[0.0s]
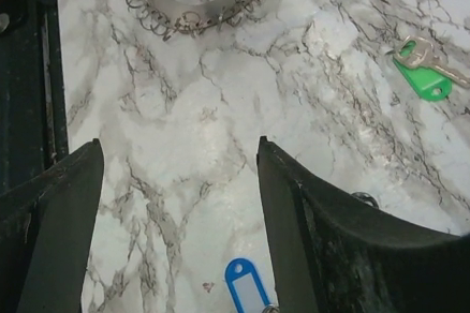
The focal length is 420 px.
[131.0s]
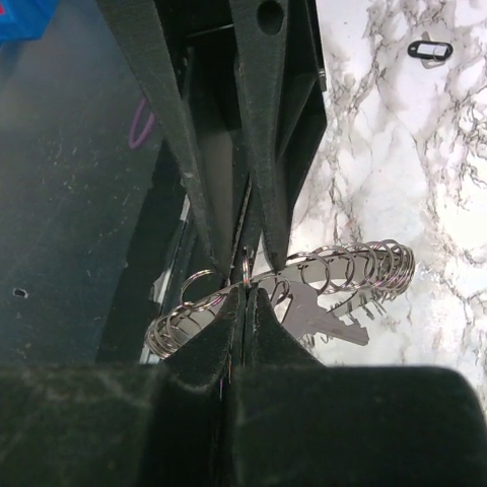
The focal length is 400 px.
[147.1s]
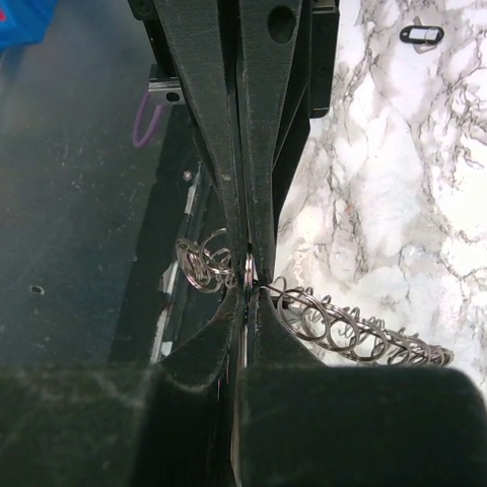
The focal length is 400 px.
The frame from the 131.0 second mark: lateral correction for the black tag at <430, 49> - Right
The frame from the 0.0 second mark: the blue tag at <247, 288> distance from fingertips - 17.6 centimeters
